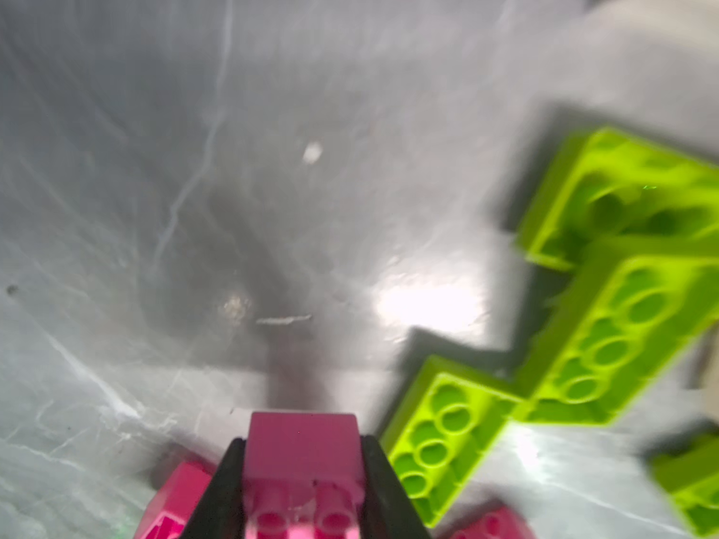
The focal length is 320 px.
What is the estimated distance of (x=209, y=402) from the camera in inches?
4.49

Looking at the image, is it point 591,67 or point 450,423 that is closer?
point 591,67

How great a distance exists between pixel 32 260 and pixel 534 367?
0.536 feet

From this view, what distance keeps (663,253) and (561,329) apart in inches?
1.08

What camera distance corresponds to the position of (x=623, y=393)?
0.11m

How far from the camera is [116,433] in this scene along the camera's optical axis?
11.4 cm

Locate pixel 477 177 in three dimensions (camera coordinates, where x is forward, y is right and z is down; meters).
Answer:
(0.100, 0.033, -0.025)

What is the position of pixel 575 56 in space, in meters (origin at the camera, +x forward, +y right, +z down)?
(0.093, 0.054, -0.051)

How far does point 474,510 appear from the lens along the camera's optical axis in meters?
0.15

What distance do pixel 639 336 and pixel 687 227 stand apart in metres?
0.03

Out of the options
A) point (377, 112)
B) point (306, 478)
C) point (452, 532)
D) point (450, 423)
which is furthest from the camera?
point (452, 532)

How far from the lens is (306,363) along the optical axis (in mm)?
113

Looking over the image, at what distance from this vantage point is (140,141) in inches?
3.23

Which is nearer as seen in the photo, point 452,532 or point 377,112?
point 377,112

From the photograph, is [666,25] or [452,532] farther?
[452,532]

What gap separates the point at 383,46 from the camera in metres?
0.08

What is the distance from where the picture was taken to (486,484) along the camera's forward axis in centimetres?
14.4

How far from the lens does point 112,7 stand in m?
0.07

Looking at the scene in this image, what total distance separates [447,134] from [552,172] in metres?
0.03

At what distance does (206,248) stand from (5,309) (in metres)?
0.07

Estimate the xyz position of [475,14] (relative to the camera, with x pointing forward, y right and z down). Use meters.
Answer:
(0.085, 0.028, -0.059)

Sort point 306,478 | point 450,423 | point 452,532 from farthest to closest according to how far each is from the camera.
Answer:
point 452,532, point 450,423, point 306,478

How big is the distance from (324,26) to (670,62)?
89 millimetres
